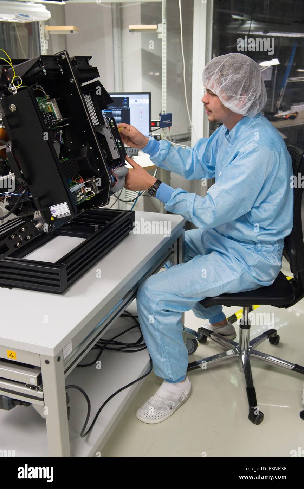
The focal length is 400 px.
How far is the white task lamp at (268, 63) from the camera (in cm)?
308.2
